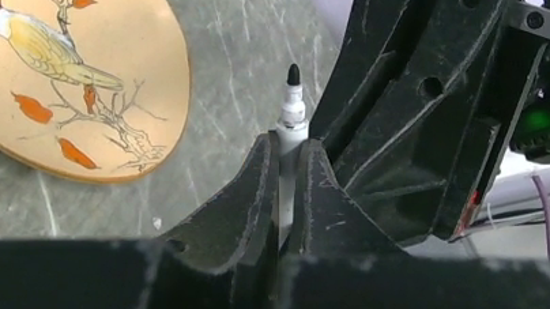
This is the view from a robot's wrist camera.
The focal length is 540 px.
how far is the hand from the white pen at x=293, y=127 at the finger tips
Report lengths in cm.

1.3 cm.

